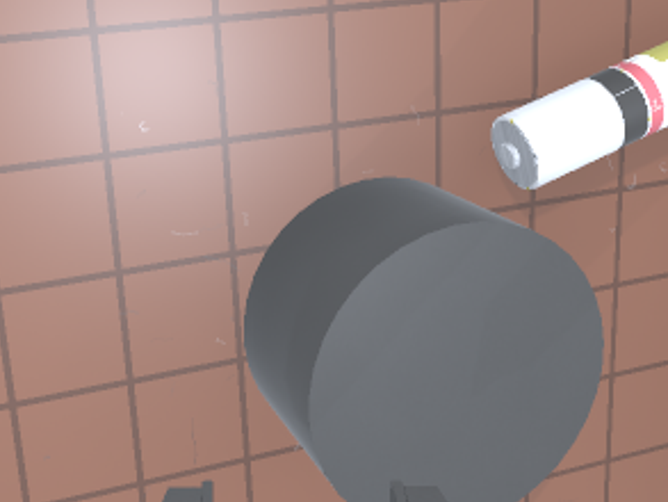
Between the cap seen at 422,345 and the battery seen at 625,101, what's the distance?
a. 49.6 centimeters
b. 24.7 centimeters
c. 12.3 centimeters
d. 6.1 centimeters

d

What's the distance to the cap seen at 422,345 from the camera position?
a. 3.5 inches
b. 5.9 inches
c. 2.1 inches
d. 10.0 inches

b

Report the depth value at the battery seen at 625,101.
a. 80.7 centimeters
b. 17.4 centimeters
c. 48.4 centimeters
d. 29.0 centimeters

b

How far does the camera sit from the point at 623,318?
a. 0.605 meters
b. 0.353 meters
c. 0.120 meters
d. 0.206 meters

d

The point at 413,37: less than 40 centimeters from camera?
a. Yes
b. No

a

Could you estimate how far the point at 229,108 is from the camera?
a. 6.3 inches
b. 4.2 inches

a

